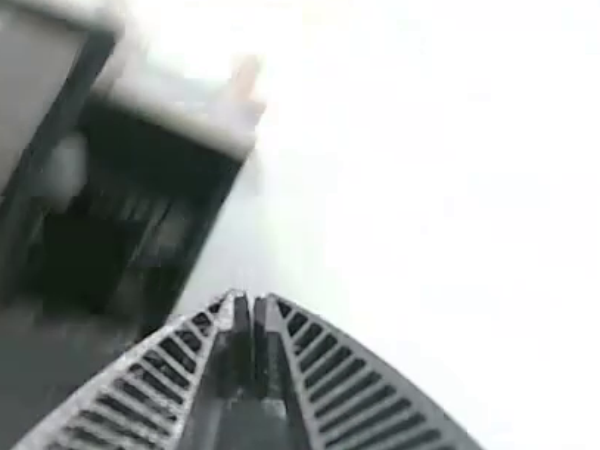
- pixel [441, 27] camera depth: 804 millimetres
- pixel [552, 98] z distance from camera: 641 millimetres
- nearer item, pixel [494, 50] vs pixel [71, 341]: pixel [71, 341]
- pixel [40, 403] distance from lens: 487 millimetres
